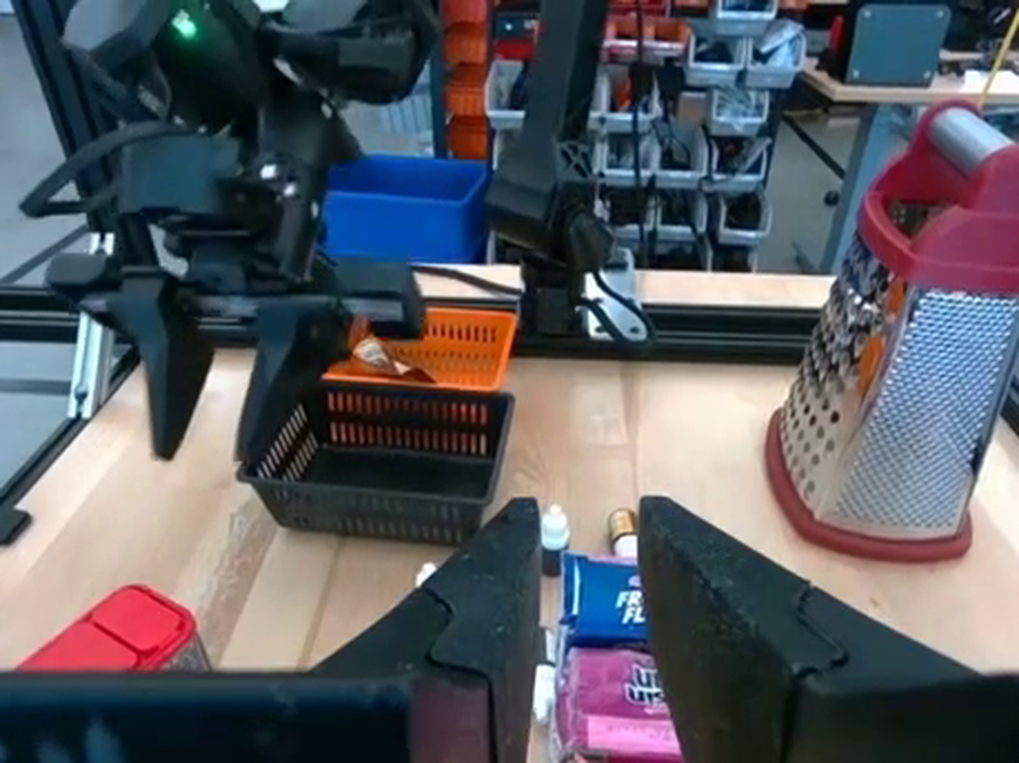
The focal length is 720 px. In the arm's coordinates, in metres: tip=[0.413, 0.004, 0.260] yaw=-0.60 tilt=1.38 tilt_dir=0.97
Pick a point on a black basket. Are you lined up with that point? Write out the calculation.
Black basket: at (376, 469)
Going straight down, the gripper lands: below the image
Error right in the image ≈ -0.110 m
Error up in the image ≈ 0.329 m
Image right, in the arm's axes = (cos(yaw), sin(yaw)) = (cos(-0.60), sin(-0.60)) = (0.825, -0.565)
Image up, in the arm's axes = (-sin(yaw), cos(yaw)) = (0.565, 0.825)
Move = error right * image right + error up * image up = -0.110 * (0.825, -0.565) + 0.329 * (0.565, 0.825) = (0.095, 0.334) m
New position = tip + move = (0.413, 0.004) + (0.095, 0.334) = (0.508, 0.338) m
Distance to move = sqrt(0.095^2 + 0.334^2) = 0.347 m
Lined up (within 0.02 m)? 0.347 >= 0.02, so no
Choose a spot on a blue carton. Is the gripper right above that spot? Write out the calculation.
Blue carton: at (604, 613)
Going straight down, the gripper lands: below the image
Error right in the image ≈ 0.022 m
Error up in the image ≈ 0.100 m
Image right, in the arm's axes = (cos(yaw), sin(yaw)) = (cos(-0.60), sin(-0.60)) = (0.825, -0.565)
Image up, in the arm's axes = (-sin(yaw), cos(yaw)) = (0.565, 0.825)
Move = error right * image right + error up * image up = 0.022 * (0.825, -0.565) + 0.100 * (0.565, 0.825) = (0.075, 0.070) m
New position = tip + move = (0.413, 0.004) + (0.075, 0.070) = (0.488, 0.074) m
Distance to move = sqrt(0.075^2 + 0.070^2) = 0.103 m
Lined up (within 0.02 m)? 0.103 >= 0.02, so no
